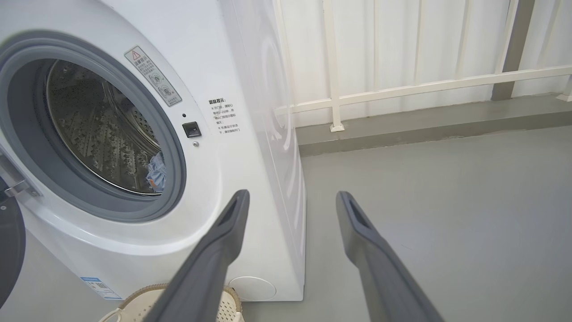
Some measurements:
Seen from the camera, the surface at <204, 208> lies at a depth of 386 millimeters.
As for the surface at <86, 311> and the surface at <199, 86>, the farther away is the surface at <86, 311>.
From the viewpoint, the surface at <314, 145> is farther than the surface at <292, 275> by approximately 600 millimeters.
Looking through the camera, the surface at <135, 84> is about 284 millimeters away.
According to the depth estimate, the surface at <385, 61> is 955 millimeters from the camera.
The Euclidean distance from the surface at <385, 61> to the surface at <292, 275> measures 949 millimeters.
